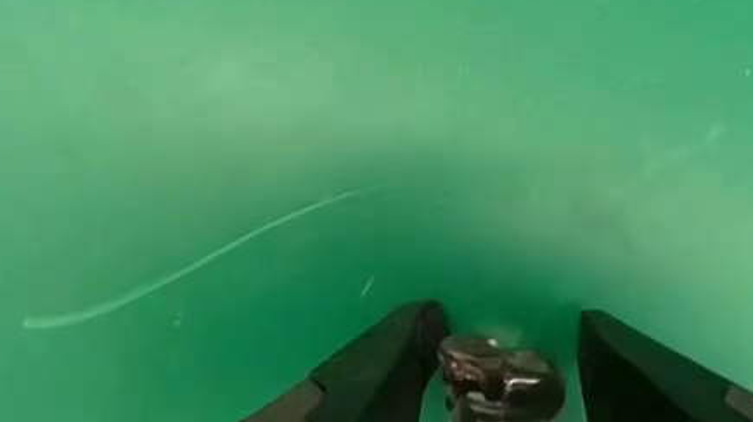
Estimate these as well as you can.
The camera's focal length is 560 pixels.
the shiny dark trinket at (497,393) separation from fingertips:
1.8 centimeters
